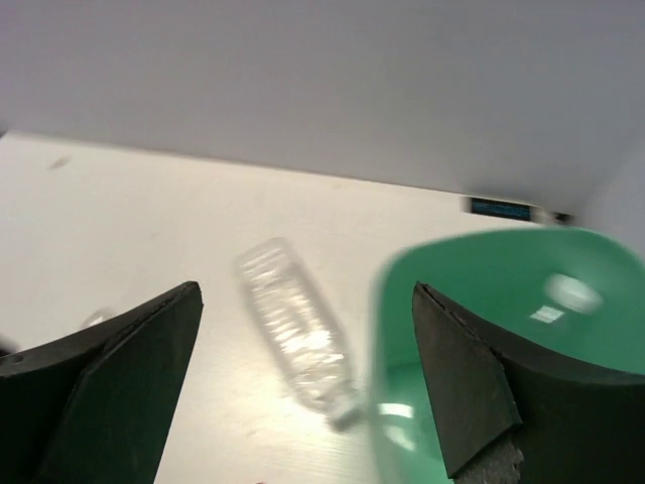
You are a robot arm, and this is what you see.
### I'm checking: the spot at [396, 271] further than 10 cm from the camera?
Yes.

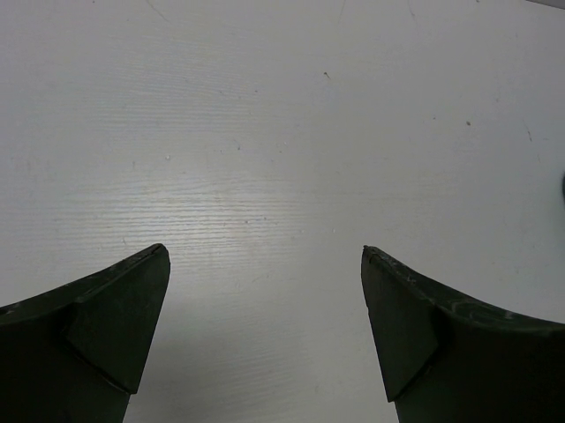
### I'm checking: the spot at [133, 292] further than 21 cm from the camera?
No.

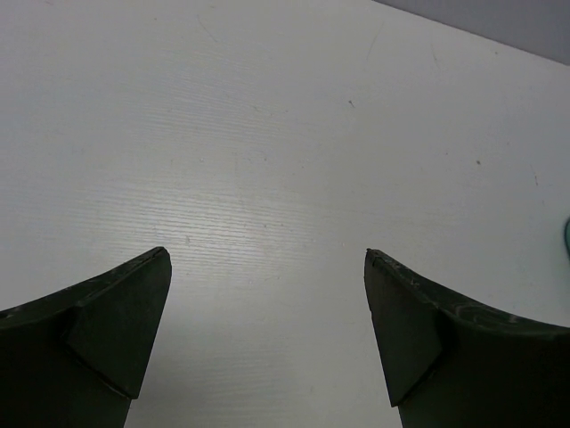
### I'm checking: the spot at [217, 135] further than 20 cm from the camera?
Yes.

